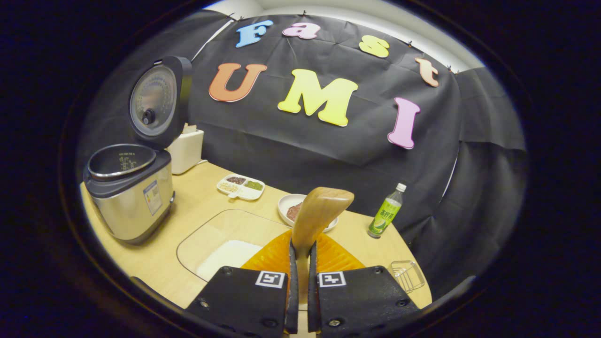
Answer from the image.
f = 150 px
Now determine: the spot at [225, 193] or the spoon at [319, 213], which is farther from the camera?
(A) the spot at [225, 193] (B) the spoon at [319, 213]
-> A
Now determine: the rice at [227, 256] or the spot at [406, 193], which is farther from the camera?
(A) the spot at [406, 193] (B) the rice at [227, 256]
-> A
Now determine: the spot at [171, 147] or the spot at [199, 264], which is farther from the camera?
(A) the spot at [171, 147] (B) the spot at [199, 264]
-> A
